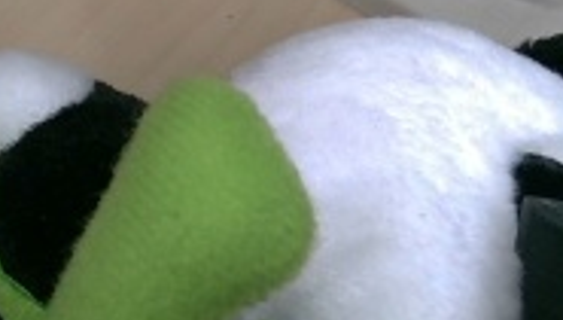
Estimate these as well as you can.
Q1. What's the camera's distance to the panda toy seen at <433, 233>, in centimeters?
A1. 9.4

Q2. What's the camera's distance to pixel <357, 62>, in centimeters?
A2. 11.5

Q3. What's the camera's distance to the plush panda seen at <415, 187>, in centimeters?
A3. 9.8

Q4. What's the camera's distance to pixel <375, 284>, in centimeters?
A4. 8.9

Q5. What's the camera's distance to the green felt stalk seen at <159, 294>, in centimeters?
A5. 5.2

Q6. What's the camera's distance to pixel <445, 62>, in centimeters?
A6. 10.9

